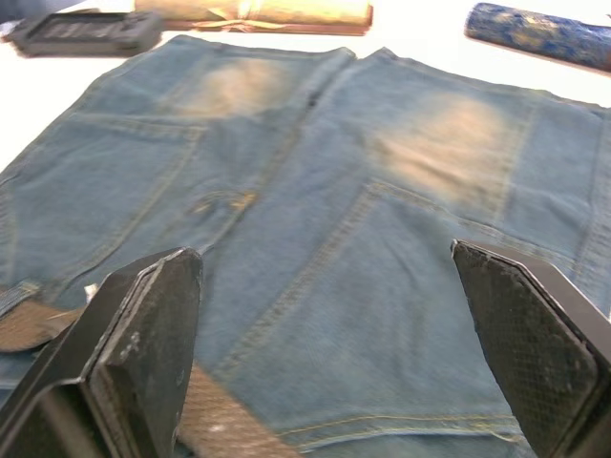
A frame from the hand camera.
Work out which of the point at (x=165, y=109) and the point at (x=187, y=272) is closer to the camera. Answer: The point at (x=187, y=272)
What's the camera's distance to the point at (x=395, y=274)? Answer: 23.6cm
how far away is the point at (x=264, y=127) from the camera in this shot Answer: 35.2cm
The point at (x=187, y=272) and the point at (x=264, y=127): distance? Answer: 28.3cm
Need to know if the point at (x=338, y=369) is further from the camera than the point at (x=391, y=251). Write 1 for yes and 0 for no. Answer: 0
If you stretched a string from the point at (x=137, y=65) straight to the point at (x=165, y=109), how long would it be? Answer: 12.2cm
